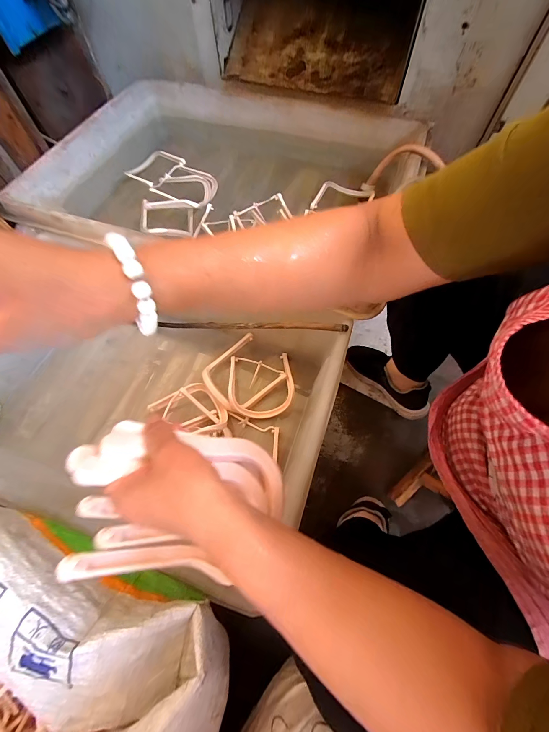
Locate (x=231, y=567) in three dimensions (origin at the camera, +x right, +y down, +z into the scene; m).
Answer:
(-0.030, 0.140, 0.204)

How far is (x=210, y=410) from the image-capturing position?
769 mm

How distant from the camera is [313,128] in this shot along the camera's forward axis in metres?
1.066

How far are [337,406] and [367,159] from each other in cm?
90.8

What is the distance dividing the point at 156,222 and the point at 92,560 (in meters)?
0.902

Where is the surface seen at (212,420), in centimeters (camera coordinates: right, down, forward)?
(-15.8, 13.9, 74.2)

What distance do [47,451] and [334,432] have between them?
2.494 ft

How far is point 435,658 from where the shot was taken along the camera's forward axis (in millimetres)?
188

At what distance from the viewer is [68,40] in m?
1.048

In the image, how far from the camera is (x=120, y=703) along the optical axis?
306 millimetres

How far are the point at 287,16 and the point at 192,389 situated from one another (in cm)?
133.7

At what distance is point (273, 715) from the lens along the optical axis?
1.253 ft

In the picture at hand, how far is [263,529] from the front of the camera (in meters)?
0.221

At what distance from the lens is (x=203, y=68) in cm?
110.4

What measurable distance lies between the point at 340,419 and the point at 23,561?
0.628m

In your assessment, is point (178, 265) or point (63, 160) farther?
point (63, 160)

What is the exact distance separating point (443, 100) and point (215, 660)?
1440mm

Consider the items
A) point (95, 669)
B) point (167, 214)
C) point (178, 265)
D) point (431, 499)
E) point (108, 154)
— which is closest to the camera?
point (178, 265)

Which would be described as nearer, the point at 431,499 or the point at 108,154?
the point at 431,499

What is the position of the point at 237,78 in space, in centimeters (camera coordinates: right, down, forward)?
(-14.0, -108.8, 110.8)

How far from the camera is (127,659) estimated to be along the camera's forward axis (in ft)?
0.977

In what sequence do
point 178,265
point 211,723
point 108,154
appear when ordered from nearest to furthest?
point 178,265 < point 211,723 < point 108,154

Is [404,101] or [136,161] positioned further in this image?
[136,161]
